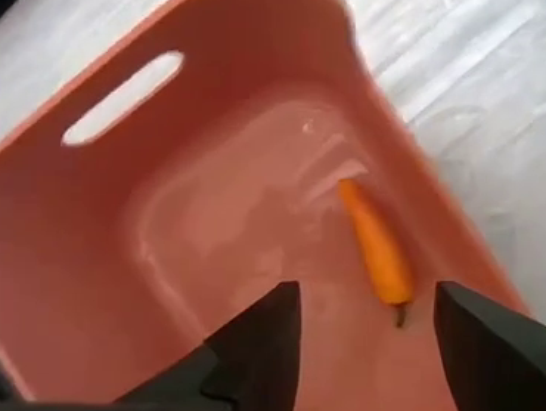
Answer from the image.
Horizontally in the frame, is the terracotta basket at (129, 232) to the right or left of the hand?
left

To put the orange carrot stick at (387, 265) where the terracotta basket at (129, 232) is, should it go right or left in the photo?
left

